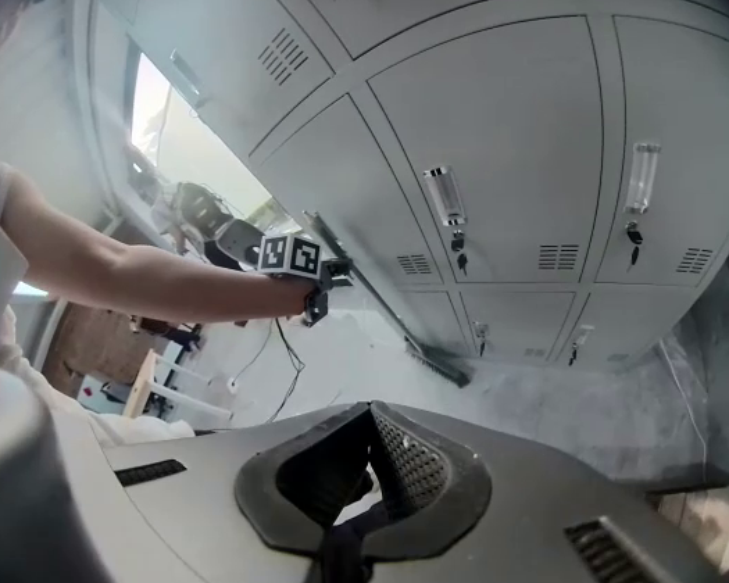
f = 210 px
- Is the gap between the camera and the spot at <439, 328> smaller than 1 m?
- yes
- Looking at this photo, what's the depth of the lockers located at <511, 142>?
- From the viewpoint of this photo, the lockers located at <511, 142> is 0.201 m away.
